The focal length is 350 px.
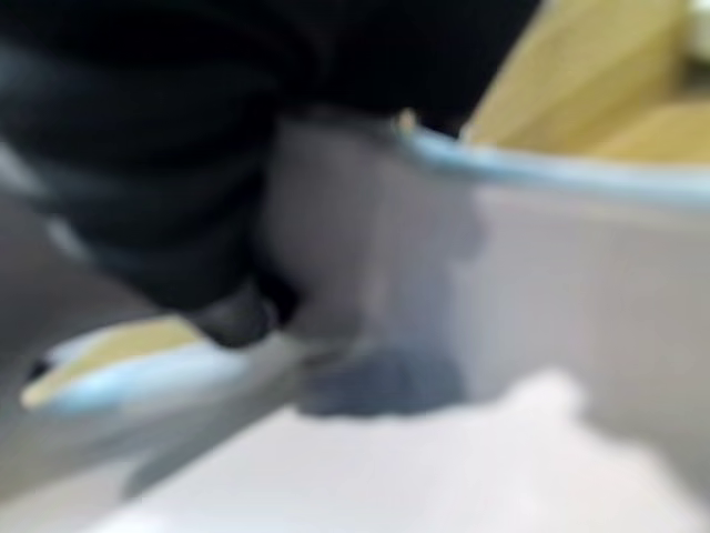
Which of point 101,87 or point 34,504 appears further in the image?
point 34,504

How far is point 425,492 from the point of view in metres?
0.086

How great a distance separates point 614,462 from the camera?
82mm

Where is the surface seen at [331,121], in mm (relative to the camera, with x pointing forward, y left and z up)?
(88, 2, 40)

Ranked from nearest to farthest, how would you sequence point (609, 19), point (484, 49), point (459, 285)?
point (484, 49), point (459, 285), point (609, 19)

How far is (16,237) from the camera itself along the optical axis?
0.280 feet

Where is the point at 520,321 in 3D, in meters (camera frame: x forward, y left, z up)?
(0.096, -0.050, -0.010)

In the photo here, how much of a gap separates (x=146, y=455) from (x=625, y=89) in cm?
26.9

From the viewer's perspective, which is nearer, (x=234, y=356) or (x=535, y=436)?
(x=535, y=436)

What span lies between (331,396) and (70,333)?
0.273 feet

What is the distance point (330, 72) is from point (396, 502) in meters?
0.095

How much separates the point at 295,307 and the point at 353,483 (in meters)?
0.056

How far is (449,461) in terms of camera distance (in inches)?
3.57

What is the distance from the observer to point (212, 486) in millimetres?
99

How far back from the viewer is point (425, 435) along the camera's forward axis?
0.098 m

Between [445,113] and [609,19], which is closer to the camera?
[445,113]

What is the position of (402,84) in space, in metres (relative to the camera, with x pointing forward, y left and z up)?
(0.071, -0.013, 0.040)

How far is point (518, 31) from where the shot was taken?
0.067 metres

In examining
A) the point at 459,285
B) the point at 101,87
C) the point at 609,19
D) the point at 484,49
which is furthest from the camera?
the point at 609,19

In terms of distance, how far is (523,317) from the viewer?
3.76 inches

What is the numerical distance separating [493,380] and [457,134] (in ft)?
0.231

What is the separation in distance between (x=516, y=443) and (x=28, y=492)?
0.478ft

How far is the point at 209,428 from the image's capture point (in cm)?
11.6
